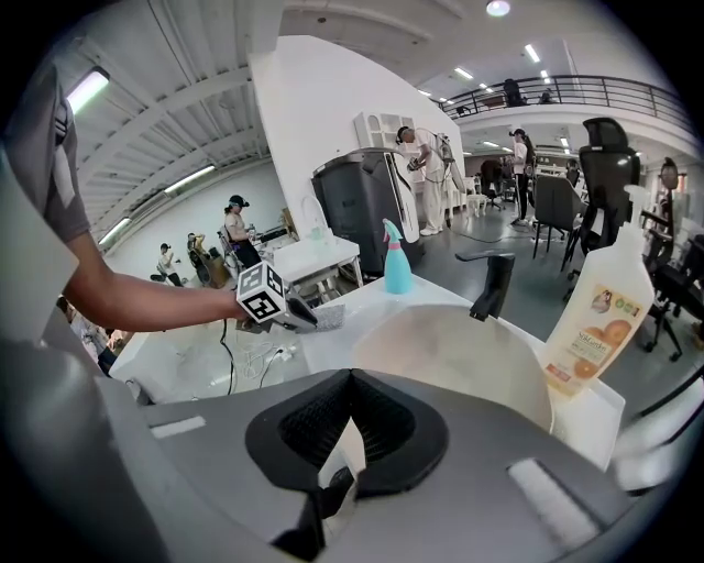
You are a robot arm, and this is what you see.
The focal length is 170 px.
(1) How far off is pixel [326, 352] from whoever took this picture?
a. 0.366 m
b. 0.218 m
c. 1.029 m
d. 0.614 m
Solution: a.
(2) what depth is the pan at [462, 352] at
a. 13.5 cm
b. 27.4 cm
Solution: b.
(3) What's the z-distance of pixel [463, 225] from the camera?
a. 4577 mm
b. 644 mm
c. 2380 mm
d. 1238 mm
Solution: c.
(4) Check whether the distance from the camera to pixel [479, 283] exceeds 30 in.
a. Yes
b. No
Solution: a.
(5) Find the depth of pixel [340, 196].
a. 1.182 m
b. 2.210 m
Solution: a.
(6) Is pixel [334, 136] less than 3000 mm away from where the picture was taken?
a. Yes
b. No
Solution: a.
